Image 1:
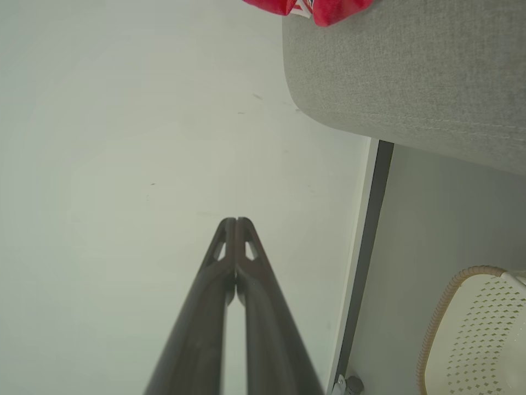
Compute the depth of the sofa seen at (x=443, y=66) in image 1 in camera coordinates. 15.7 centimetres.
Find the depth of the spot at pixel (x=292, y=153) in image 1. 63.7 centimetres.
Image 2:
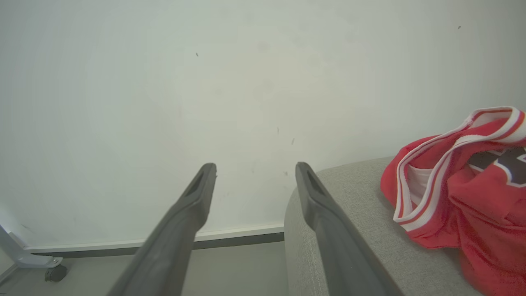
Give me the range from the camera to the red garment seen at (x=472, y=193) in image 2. 14.6 centimetres.
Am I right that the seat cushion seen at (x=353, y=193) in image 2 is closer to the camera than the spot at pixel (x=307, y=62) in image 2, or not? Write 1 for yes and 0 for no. 1
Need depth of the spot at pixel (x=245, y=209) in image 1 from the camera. 66.2 centimetres.
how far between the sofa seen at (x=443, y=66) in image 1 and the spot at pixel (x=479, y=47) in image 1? 2.5 centimetres.
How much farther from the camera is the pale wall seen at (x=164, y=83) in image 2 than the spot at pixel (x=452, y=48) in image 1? 32.4 centimetres.
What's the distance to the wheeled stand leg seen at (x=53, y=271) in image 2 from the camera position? 68.1 centimetres.
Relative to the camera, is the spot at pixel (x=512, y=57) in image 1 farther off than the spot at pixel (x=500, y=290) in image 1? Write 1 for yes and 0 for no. 0
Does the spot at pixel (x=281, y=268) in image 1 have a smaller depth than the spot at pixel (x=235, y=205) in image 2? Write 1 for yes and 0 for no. 0
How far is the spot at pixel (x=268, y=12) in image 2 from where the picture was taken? 39.7 centimetres.
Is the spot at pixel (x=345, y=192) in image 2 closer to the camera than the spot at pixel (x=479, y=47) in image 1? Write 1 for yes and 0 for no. 0
